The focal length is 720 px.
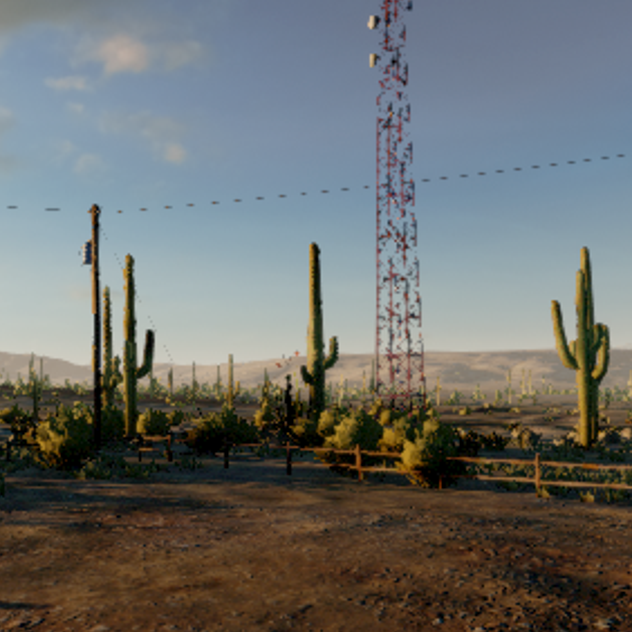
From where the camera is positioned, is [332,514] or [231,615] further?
[332,514]

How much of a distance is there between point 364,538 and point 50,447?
13578 millimetres

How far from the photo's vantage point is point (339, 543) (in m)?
10.1

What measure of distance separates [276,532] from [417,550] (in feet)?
8.05

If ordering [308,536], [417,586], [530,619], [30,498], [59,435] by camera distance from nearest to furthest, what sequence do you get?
[530,619] < [417,586] < [308,536] < [30,498] < [59,435]

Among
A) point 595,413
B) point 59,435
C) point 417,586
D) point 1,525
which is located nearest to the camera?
point 417,586

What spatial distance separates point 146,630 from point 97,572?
2.76 meters

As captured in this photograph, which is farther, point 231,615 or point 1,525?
point 1,525

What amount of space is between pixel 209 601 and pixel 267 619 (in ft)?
2.81

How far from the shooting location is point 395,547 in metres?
9.72

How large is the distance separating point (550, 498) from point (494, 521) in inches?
180

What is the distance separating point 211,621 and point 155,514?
727cm

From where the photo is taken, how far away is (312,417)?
108ft

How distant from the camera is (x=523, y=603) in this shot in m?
7.07

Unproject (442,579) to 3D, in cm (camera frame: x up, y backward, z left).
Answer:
(-306, -806, -141)

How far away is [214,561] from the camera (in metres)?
8.99

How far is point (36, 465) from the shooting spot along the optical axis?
21633 mm

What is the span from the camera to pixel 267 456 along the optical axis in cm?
2781

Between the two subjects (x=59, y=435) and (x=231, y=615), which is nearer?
(x=231, y=615)

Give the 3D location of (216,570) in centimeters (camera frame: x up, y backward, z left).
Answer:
(-320, -853, 125)

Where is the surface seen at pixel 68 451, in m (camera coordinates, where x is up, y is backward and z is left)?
(-4.17, -20.42, 7.36)

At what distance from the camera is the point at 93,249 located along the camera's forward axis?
80.3ft

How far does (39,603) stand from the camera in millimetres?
7067
